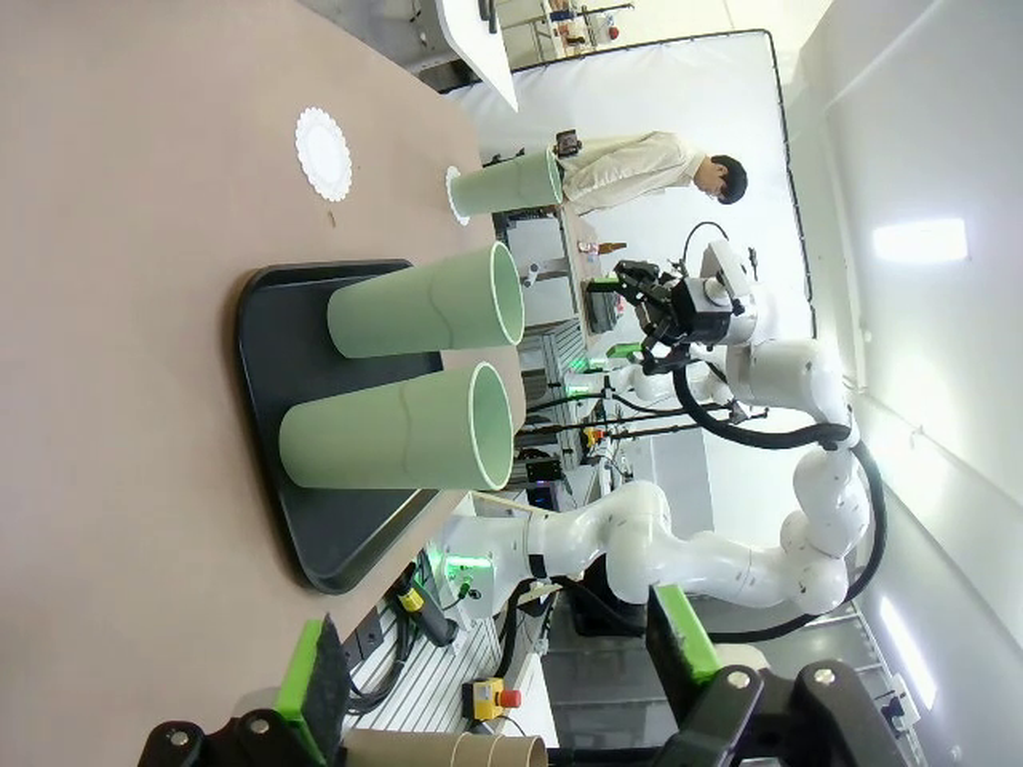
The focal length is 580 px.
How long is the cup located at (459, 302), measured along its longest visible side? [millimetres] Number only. 167
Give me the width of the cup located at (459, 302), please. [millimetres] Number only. 67
